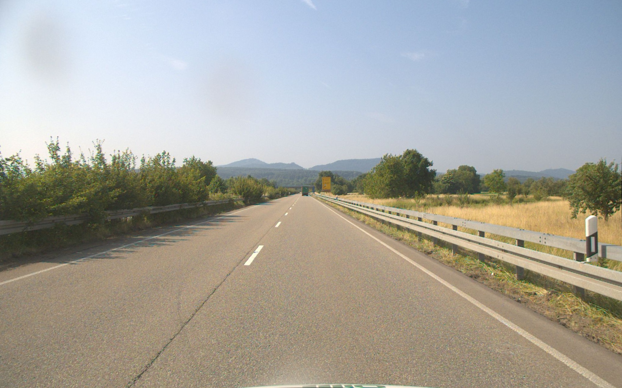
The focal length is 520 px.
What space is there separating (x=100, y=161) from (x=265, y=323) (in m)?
12.4

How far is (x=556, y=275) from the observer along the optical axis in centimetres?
723

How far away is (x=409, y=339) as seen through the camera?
18.2ft

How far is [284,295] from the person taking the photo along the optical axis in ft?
25.7

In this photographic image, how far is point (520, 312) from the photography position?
22.6 feet

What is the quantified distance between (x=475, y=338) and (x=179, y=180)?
2298 centimetres

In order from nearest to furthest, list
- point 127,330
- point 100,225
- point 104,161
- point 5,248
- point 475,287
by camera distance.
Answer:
point 127,330 < point 475,287 < point 5,248 < point 100,225 < point 104,161

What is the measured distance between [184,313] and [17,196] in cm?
752

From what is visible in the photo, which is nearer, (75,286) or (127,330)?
(127,330)

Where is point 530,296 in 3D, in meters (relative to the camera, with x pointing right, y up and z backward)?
(3.59, -1.68, -8.77)

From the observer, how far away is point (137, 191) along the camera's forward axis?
18606mm

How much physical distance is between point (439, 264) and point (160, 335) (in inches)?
285

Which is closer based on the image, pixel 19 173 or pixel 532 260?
pixel 532 260

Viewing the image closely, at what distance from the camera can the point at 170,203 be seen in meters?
24.3

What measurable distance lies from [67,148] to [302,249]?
7440 millimetres

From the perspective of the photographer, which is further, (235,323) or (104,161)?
(104,161)

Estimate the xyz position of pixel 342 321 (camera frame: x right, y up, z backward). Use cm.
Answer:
(32, -150, -628)

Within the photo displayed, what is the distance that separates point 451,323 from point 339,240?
10.8 metres

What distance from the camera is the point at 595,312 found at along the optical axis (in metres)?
6.95

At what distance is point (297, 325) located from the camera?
6.05 m

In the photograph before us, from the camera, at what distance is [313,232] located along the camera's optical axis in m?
19.6

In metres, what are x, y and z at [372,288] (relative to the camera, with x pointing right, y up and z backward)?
(0.92, -1.52, -8.55)

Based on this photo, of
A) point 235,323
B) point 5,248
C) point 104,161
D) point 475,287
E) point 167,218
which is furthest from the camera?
point 167,218
